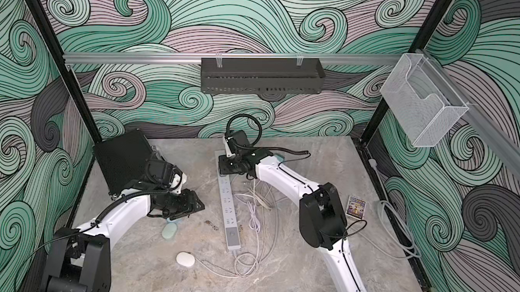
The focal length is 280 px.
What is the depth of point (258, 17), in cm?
88.0
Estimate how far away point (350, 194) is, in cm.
104.1
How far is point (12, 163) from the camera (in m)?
0.762
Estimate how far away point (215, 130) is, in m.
1.233
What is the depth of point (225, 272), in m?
0.865
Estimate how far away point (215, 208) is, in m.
1.015
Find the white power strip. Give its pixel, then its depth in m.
(232, 228), 0.934 m
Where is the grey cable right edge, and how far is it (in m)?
(397, 236), 0.962 m
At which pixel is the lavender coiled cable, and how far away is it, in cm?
(254, 223), 95.2 cm
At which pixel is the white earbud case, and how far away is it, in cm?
(185, 258), 87.6 cm
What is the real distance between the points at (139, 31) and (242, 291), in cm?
88.0
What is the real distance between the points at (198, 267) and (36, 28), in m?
0.898
